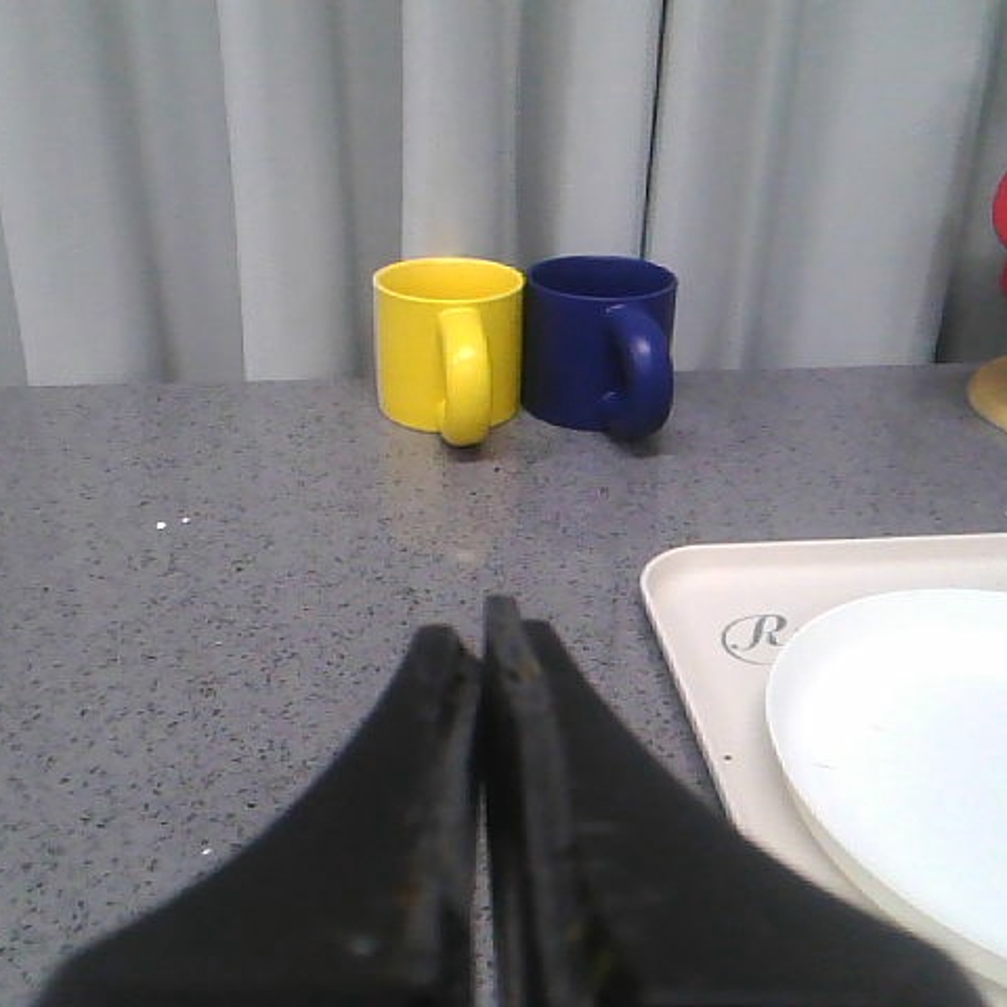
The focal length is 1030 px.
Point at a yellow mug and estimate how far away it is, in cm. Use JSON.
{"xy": [445, 313], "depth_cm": 56.5}
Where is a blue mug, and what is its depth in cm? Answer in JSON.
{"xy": [598, 313], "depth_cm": 56.8}
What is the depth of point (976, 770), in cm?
35.4
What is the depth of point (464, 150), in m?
0.620
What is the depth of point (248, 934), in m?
0.061
